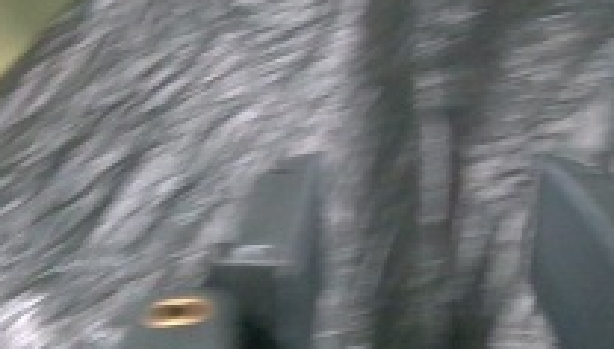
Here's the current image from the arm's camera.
The z-distance from the camera to the point at 467,178 is 0.151 m.
In this image, the depth of the point at 69,10 is roughly 0.205 m.
Measured from the camera, the farther of the point at 476,226 and the point at 571,66 is the point at 571,66.
The depth of the point at 10,199 is 0.169 m.
The range from the camera to the point at 228,140 is 0.171 m.
Looking through the camera, the point at 414,178 is about 0.154 m away.
Measured in 3D, the distance from the point at 69,10 to the point at 467,178 is 0.135 m.
